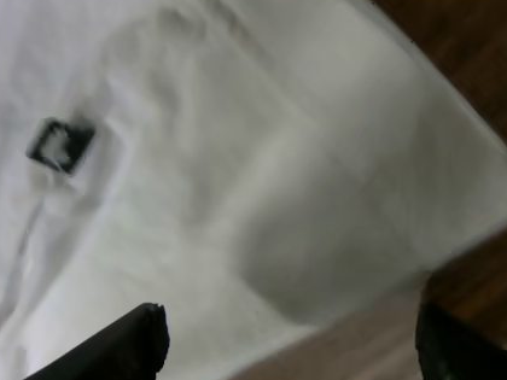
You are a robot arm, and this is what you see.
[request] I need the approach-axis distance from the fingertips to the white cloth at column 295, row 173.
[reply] That'd be 17 millimeters.
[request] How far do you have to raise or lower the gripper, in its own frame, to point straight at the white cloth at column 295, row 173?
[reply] The gripper should go 32 millimeters up.
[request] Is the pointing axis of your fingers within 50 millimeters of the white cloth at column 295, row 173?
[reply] Yes
